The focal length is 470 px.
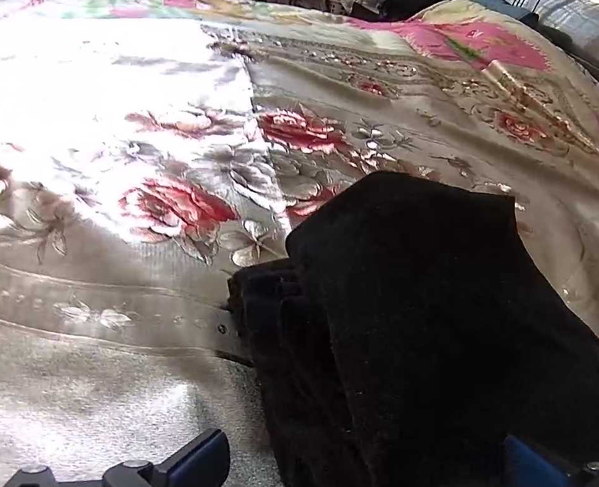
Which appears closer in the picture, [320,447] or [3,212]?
[320,447]

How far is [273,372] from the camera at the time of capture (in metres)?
0.170

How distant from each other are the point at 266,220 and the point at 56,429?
0.177 metres

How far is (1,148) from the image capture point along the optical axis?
288mm

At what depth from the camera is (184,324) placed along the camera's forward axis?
0.204 metres

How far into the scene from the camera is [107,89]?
17.06 inches

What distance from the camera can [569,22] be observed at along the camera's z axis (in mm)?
1124

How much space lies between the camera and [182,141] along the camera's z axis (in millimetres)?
368

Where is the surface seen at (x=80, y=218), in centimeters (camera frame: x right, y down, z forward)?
(-12.2, -1.8, 24.0)

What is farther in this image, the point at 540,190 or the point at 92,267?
the point at 540,190

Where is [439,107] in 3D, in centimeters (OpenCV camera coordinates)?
(20.3, -21.2, 67.0)

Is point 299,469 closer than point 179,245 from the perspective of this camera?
Yes

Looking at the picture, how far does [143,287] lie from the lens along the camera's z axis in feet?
0.704

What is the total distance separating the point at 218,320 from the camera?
21.1cm

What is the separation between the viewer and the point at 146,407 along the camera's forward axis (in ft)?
0.546

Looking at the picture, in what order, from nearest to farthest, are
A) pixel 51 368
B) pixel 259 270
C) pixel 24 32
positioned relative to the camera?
pixel 51 368
pixel 259 270
pixel 24 32

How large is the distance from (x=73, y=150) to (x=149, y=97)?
147 millimetres

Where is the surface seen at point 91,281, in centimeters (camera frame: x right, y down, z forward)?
(-10.0, 1.5, 20.9)

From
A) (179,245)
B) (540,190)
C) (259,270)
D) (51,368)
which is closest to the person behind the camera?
(51,368)

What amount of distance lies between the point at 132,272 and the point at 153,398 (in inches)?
2.83

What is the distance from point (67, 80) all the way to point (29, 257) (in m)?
0.312

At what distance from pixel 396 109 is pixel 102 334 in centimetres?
50.9

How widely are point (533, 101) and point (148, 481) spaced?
2.948ft
